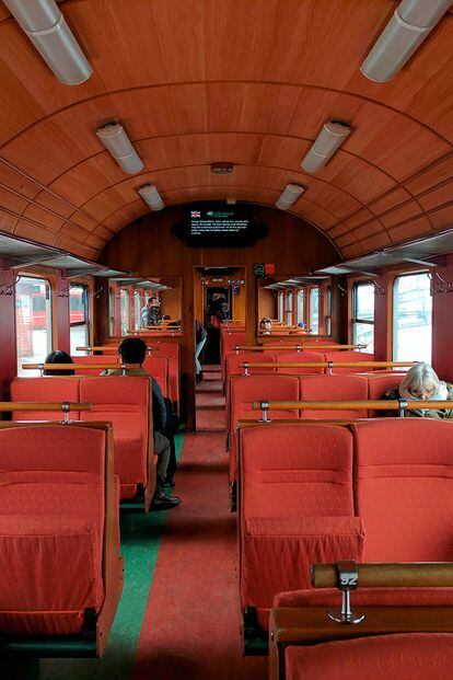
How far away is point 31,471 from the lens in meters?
2.90

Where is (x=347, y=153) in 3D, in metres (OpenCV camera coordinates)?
(1.22, -1.88, 5.63)

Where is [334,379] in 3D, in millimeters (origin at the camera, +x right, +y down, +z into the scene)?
(1025, 375, 5301)

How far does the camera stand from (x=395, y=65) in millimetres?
3346

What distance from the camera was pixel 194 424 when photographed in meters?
9.38

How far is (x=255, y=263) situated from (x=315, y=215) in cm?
128

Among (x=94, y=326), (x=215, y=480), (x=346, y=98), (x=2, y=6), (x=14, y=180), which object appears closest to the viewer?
(x=2, y=6)

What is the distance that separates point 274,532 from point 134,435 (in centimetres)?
221

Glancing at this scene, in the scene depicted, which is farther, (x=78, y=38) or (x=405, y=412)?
(x=405, y=412)

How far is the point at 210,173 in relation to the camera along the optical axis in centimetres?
741

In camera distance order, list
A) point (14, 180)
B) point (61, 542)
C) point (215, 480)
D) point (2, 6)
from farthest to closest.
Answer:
point (215, 480), point (14, 180), point (2, 6), point (61, 542)

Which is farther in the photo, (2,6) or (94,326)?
(94,326)

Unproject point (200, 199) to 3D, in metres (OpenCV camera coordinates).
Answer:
(-0.43, -2.32, 9.23)

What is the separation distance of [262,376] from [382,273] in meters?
3.75

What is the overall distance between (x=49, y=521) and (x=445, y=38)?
3146 millimetres

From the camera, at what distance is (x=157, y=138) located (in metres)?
5.55

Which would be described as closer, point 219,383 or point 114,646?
point 114,646

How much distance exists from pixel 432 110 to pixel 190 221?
18.6ft

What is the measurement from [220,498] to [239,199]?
209 inches

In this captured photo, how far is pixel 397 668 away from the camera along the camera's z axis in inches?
46.4

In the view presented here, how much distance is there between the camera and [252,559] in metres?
2.36

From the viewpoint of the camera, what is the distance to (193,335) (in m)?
9.60

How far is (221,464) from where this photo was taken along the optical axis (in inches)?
279
